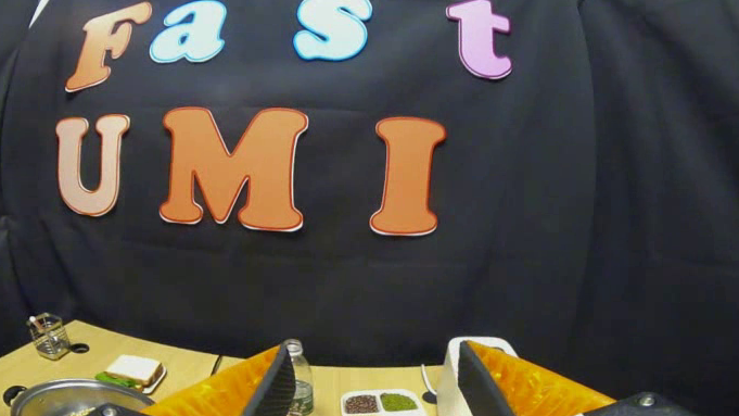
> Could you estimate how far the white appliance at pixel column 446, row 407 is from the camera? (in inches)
About 19.7 inches.
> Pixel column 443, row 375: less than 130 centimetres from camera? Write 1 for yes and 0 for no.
1
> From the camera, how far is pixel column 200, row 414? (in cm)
I'd estimate 7.9 centimetres.
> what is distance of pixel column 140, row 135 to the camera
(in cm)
About 77.0 centimetres from the camera.
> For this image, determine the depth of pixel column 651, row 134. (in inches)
I'd say 26.0 inches.
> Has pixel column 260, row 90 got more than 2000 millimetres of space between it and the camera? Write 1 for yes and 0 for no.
0
